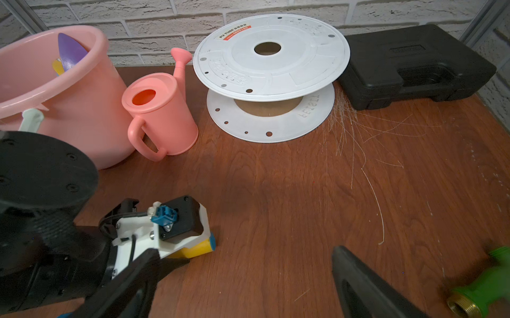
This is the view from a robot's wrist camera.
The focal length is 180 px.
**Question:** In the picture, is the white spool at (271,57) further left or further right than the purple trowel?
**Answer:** right

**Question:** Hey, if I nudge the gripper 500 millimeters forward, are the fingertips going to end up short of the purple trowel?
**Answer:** no

